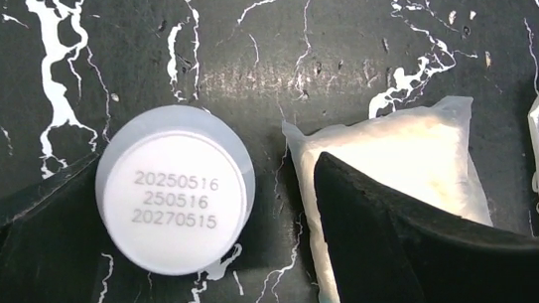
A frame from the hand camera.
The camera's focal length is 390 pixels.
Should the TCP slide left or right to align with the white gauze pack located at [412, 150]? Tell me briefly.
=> That's right.
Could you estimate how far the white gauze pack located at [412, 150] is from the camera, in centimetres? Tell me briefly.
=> About 16.6cm from the camera.
